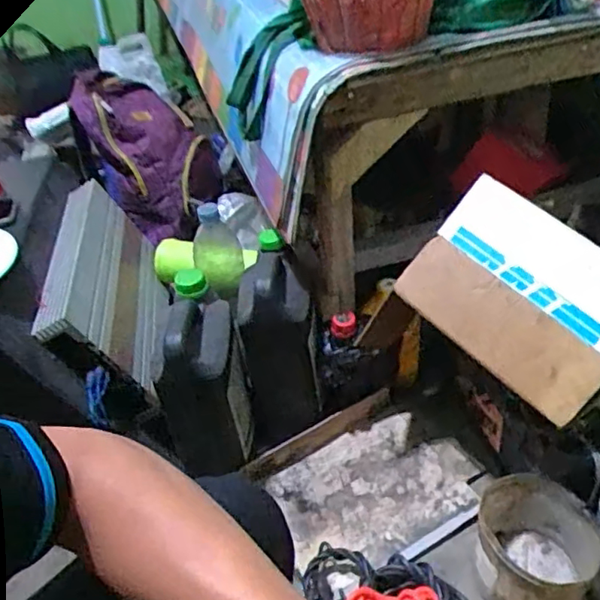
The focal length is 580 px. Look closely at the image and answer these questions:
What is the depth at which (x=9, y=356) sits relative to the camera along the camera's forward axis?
747mm

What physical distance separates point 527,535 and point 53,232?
859 mm

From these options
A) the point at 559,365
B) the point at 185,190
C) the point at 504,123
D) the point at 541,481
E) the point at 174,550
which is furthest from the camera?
the point at 185,190

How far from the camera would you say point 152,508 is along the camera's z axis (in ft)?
1.159

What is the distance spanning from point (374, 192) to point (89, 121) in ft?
2.093

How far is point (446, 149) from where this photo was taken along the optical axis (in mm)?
1158

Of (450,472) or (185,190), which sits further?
(185,190)

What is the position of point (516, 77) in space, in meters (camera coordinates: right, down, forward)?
(0.294, -0.303, 0.794)

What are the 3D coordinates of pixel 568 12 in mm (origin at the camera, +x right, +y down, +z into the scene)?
(343, -368, 748)

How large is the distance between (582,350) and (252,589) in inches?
19.62

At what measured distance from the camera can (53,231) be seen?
941mm

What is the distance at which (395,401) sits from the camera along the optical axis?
3.392 ft

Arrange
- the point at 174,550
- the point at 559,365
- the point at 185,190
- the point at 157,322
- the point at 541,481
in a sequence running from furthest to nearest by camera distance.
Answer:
the point at 185,190 → the point at 157,322 → the point at 541,481 → the point at 559,365 → the point at 174,550

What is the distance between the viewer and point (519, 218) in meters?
0.717

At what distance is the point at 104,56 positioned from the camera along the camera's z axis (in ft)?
8.008

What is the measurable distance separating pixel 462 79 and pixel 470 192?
149mm

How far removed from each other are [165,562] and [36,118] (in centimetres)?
170.1

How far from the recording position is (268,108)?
0.882 meters

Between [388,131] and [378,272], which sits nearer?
[388,131]

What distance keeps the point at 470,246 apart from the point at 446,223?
4.3 centimetres

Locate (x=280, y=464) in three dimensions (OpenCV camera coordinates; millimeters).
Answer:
(-32, 275, 976)

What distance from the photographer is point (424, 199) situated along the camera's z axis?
1235mm
